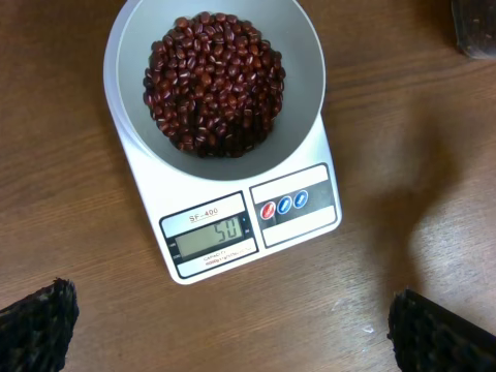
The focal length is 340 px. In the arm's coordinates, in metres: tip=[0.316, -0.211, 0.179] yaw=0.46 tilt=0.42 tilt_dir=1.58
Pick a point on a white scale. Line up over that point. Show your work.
White scale: pixel (225, 222)
Where the gripper would land: (196, 213)
Gap right in the picture ≈ 0.024 m
Gap up in the picture ≈ -0.008 m
Picture right, in the arm's axes = (cos(yaw), sin(yaw)) = (cos(0.46), sin(0.46)) = (0.896, 0.444)
Picture up, in the arm's axes = (-sin(yaw), cos(yaw)) = (-0.444, 0.896)
Move = gap right × picture right + gap up × picture up = 0.024 × (0.896, 0.444) + (-0.008) × (-0.444, 0.896) = (0.025, 0.003) m
Target = tip + move = (0.316, -0.211) + (0.025, 0.003) = (0.341, -0.208) m
Length of the move = √(0.025² + 0.003²) = 0.025 m
Lined up to begin with (within 0.02 m)? 0.025 ≥ 0.02, so no
